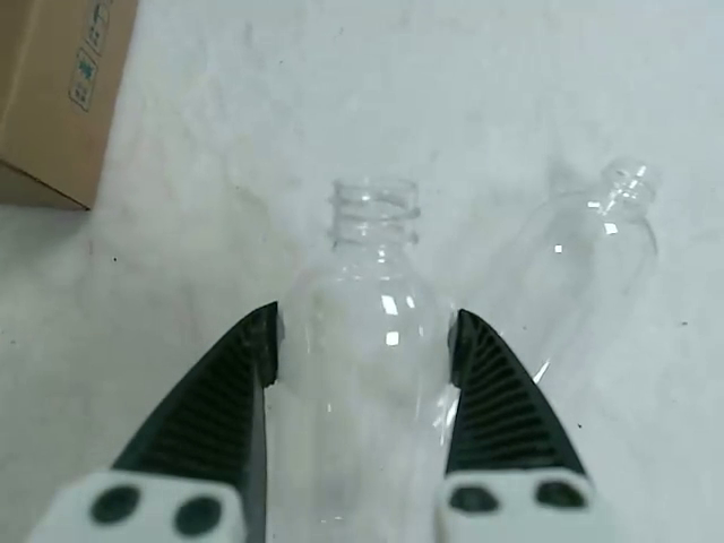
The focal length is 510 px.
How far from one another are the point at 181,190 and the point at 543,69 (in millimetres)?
164

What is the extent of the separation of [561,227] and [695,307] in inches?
2.29

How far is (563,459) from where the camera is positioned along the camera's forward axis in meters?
0.074

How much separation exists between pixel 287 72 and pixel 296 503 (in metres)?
0.172

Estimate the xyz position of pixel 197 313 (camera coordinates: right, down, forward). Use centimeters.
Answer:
(-6.7, 1.6, 19.7)

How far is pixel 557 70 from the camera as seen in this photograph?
226 mm

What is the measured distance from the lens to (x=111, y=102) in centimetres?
21.3

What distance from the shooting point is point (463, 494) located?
6.8 centimetres

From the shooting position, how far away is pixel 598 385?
0.190 metres

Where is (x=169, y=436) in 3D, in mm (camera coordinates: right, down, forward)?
(-31, 25, 77)

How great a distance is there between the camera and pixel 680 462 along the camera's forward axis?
7.21 inches

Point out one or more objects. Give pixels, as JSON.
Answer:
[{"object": "uncapped clear bottle", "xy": [368, 242]}]

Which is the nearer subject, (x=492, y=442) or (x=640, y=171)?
(x=492, y=442)

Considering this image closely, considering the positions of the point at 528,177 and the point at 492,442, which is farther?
the point at 528,177

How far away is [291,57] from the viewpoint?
0.741ft

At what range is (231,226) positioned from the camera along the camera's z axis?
0.675ft

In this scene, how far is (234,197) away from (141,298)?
0.053m
